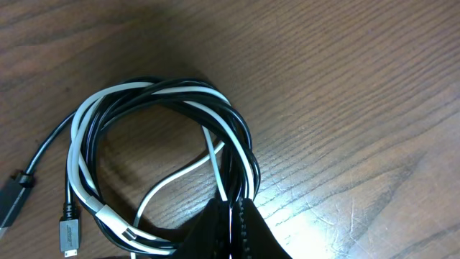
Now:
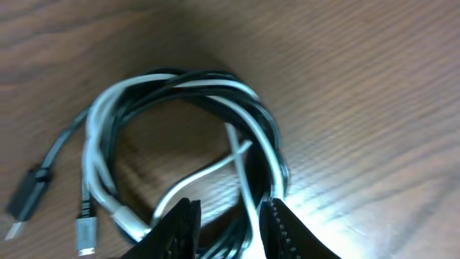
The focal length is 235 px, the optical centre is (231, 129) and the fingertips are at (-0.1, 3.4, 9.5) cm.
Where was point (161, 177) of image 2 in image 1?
[142, 178]
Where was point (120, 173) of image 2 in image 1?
[102, 175]
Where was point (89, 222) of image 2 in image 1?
[72, 224]
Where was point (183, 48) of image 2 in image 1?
[161, 57]
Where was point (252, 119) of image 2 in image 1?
[225, 123]
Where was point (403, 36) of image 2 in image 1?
[358, 44]
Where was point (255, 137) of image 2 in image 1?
[228, 139]
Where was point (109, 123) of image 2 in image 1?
[90, 129]
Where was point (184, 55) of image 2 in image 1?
[162, 63]
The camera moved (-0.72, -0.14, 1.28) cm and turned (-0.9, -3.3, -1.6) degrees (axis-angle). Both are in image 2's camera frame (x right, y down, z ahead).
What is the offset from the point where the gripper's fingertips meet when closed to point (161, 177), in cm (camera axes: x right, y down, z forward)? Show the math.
In image 1: (142, 178)
Lens distortion: small
With the camera's turn undone = (142, 178) rotated by (0.9, 3.3, 1.6) degrees = (156, 171)
Parallax in y = 171 - 177 = -6 px, too small to triangulate
Estimated depth: about 14.6 cm
Right of the camera = (x - centre x) * depth / focal length = (161 - 231) * 14.6 / 235 = -4.3 cm
Down from the camera = (y - centre y) * depth / focal length = (177 - 129) * 14.6 / 235 = 3.0 cm
Offset = (right, down, depth) - fingertips = (-4.3, 3.0, 14.6) - (-0.1, 3.4, 9.5) = (-4.2, -0.4, 5.1) cm
Between the fingers? no
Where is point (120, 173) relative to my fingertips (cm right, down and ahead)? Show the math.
In image 1: (102, 175)
Lens distortion: small
With the camera's turn undone = (102, 175) rotated by (0.9, 3.3, 1.6) degrees = (118, 167)
Parallax in y = 167 - 173 = -6 px, too small to triangulate
Estimated depth: about 14.5 cm
Right of the camera: about -7.0 cm
Down from the camera: about 2.7 cm
Offset = (right, down, depth) - fingertips = (-7.0, 2.7, 14.5) - (-0.1, 3.4, 9.5) = (-6.9, -0.7, 5.0) cm
Between the fingers? no
